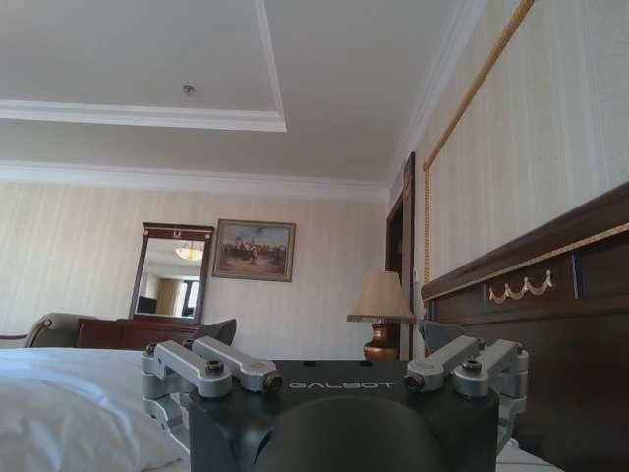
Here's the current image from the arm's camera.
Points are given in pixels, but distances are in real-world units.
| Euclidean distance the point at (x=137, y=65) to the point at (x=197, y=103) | 1.7 ft. |
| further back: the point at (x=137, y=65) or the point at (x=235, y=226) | The point at (x=235, y=226). |
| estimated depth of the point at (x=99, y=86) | 9.5 ft. |
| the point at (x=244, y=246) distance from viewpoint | 12.8 ft. |
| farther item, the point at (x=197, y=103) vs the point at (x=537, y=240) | The point at (x=197, y=103). |
